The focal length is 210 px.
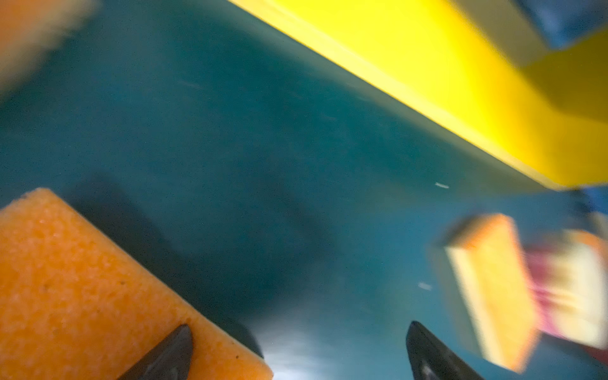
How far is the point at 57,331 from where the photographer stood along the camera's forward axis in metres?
0.07

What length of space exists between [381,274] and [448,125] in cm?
15.3

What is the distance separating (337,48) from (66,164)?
16.0 centimetres

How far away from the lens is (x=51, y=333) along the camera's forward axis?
7.4cm

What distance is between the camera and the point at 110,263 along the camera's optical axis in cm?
8.3

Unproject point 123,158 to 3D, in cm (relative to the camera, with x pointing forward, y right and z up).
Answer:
(9.7, -8.0, 2.3)

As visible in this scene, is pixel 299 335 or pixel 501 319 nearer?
pixel 299 335

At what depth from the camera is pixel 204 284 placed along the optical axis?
10.7cm

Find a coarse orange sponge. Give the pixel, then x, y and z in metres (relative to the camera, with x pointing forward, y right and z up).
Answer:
(83,279), at (0.079, -0.081, -0.023)

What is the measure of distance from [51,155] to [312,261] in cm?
12.9

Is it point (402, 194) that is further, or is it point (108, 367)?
point (402, 194)

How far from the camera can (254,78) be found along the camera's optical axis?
127 millimetres

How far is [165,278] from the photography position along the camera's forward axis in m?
0.10

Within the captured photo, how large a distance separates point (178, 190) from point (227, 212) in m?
0.03

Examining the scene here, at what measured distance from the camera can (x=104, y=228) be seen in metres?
0.09

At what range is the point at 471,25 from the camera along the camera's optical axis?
0.732 ft

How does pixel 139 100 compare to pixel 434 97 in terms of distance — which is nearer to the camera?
pixel 139 100

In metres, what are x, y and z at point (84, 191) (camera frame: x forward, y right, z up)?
(0.090, -0.091, 0.008)
